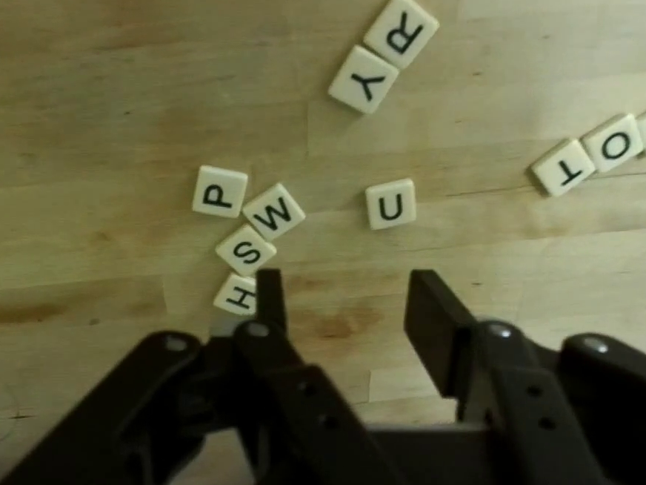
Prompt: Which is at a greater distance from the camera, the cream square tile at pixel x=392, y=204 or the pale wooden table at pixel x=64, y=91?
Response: The cream square tile is further away.

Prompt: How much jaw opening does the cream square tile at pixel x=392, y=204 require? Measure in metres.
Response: Probably around 0.019 m.

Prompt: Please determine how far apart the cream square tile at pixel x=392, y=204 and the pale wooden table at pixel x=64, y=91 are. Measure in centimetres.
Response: Straight line: 13.0 cm.

